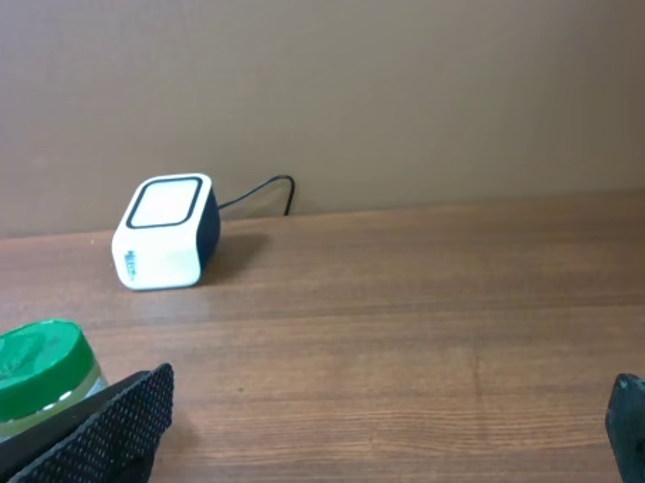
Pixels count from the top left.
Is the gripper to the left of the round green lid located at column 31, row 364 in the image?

No

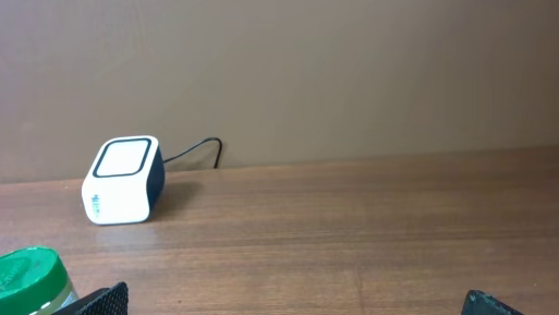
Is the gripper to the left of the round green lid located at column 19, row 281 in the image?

No

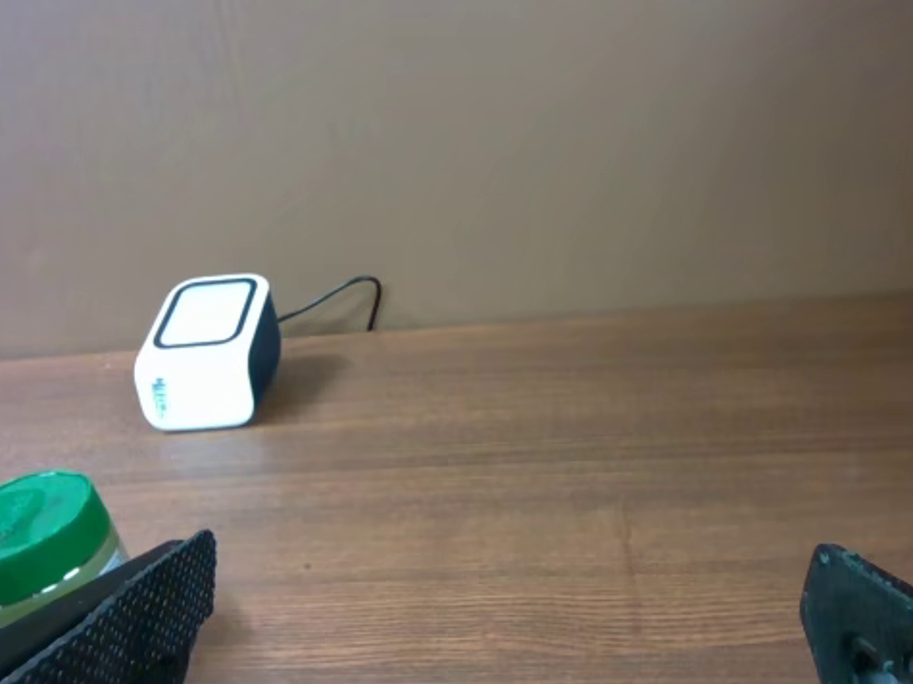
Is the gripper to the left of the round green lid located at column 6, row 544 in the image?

No

